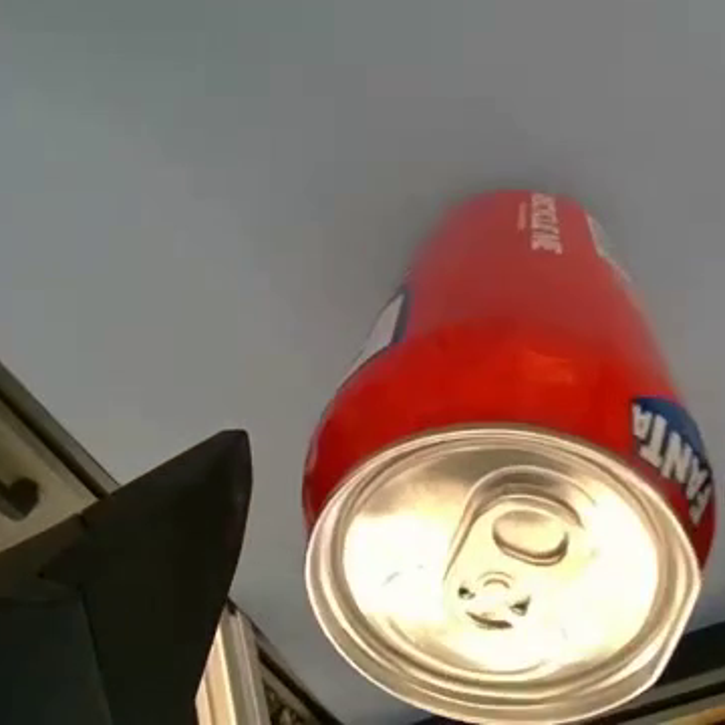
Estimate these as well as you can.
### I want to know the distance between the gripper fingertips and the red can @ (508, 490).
0.6 inches

